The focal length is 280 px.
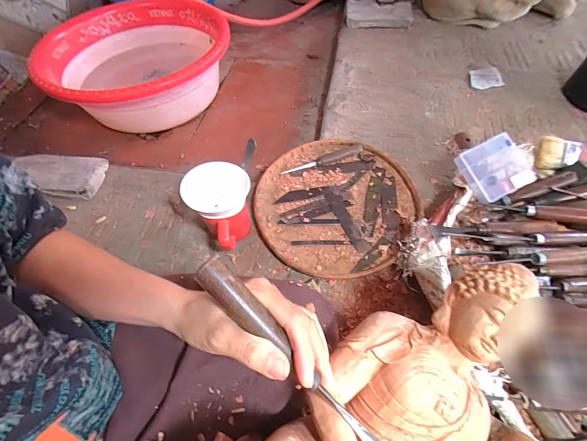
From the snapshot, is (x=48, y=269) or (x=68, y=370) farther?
(x=48, y=269)

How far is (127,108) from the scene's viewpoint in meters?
0.655

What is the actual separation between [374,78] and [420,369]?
747 mm

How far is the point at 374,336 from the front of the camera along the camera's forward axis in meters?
0.242

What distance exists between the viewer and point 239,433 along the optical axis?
0.804ft

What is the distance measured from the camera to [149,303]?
24.2 cm

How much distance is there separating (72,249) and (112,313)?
8.2 centimetres

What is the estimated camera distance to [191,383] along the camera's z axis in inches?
10.02

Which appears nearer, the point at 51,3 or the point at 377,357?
the point at 377,357

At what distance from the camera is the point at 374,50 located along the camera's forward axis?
85.4 centimetres

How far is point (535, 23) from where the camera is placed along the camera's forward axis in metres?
0.845

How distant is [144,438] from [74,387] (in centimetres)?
10.7

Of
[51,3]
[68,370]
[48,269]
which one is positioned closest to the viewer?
[68,370]

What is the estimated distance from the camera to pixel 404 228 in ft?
1.613

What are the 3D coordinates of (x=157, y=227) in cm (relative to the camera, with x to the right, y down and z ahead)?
(-25.1, 1.3, 52.0)

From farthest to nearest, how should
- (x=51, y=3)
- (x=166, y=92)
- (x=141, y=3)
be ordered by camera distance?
(x=51, y=3)
(x=141, y=3)
(x=166, y=92)

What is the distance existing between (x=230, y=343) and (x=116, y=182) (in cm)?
54.2

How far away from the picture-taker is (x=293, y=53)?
0.979 m

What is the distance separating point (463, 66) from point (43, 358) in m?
0.992

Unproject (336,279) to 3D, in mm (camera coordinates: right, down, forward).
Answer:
(68, 93, 448)

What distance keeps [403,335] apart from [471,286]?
7.5 centimetres

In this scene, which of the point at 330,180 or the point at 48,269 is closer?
the point at 48,269

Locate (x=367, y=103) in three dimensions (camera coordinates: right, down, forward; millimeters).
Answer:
(185, -290, 701)
